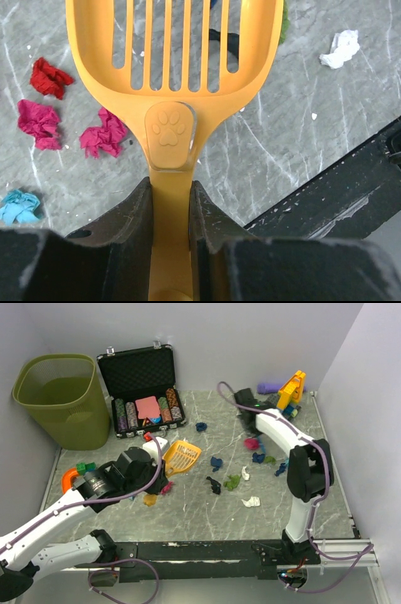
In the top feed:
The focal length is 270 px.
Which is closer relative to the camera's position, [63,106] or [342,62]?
[63,106]

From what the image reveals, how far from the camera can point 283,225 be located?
0.374 m

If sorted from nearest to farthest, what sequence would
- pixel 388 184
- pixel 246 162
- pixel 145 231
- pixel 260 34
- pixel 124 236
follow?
pixel 124 236 → pixel 145 231 → pixel 260 34 → pixel 246 162 → pixel 388 184

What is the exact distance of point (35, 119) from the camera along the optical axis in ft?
0.929

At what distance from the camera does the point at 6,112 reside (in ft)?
0.949

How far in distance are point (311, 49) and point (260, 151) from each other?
159mm

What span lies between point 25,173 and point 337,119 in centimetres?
41.2

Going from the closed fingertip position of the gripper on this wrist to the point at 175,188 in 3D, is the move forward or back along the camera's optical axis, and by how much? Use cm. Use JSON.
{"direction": "back", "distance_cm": 2.2}

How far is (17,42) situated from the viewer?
0.291 meters

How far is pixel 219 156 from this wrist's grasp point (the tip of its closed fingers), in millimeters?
207

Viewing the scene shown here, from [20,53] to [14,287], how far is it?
1.122 feet

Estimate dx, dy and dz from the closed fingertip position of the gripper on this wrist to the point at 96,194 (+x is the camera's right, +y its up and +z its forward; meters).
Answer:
(-0.109, -0.034, 0.166)

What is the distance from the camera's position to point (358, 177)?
402 mm

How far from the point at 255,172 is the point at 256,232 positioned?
0.081 meters

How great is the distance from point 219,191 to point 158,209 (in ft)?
0.756

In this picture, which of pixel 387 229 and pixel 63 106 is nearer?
pixel 63 106

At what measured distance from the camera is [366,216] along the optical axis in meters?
0.403

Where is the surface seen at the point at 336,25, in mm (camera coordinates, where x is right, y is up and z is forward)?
(192, 175, 390)

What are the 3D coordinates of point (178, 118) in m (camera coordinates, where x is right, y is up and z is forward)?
(-0.009, 0.013, 0.113)

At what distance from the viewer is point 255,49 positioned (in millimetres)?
143

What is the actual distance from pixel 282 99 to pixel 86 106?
25.3 cm

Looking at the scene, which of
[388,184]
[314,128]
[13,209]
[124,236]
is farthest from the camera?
[388,184]

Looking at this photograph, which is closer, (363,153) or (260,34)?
(260,34)

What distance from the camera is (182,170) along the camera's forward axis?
0.123 meters

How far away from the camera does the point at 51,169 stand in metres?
0.302

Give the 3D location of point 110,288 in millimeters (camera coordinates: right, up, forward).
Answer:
(-20, -31, 59)

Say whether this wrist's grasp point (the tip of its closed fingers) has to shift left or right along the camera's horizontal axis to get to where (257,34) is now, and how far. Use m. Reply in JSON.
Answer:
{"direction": "right", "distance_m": 0.045}
